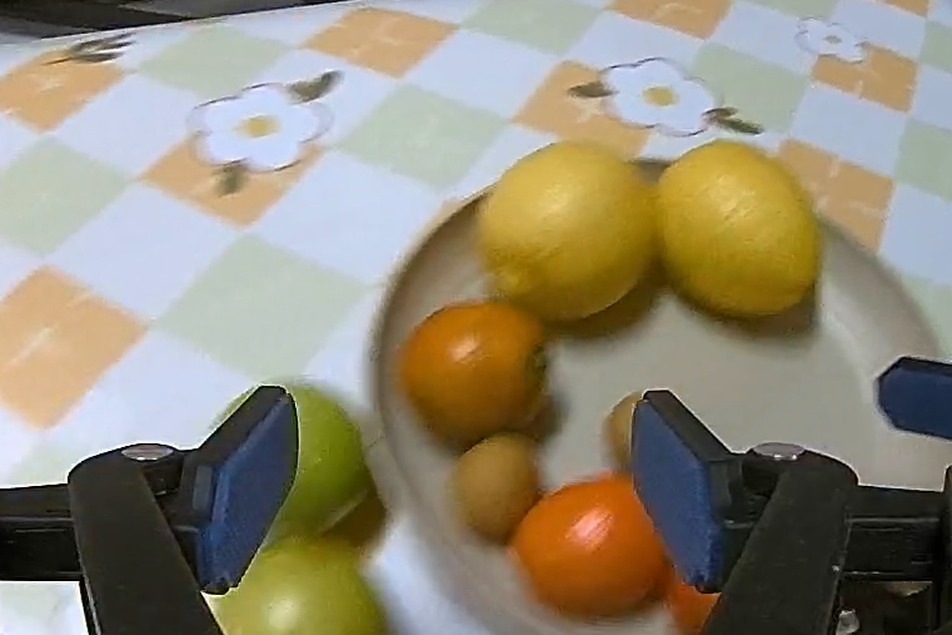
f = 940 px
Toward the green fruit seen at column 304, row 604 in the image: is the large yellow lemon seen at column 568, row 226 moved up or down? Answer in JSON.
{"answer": "down"}
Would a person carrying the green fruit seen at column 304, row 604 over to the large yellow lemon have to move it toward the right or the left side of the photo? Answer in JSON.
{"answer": "right"}
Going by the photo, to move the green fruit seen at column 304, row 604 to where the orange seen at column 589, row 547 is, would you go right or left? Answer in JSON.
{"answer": "right"}
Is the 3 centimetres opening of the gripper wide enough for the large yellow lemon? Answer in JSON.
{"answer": false}
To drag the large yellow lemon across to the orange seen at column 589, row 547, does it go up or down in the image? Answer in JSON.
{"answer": "down"}
